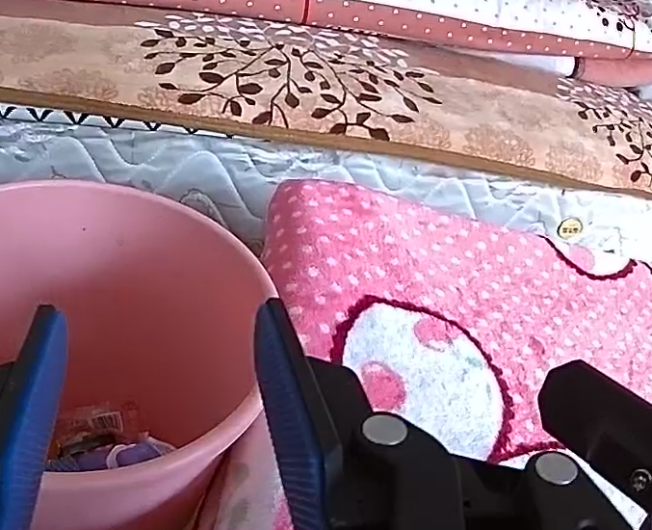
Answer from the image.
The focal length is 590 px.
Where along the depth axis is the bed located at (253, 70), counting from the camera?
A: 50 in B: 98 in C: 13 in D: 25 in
D: 25 in
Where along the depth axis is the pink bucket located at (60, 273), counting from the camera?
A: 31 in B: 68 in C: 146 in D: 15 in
D: 15 in
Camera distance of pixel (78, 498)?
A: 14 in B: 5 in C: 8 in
C: 8 in
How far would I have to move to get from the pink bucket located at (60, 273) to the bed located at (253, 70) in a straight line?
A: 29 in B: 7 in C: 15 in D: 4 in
C: 15 in
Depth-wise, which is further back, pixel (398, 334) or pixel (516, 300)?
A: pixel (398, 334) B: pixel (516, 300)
B: pixel (516, 300)
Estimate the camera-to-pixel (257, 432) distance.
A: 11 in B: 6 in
A: 11 in
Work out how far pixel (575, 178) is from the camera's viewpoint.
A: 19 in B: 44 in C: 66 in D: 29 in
D: 29 in
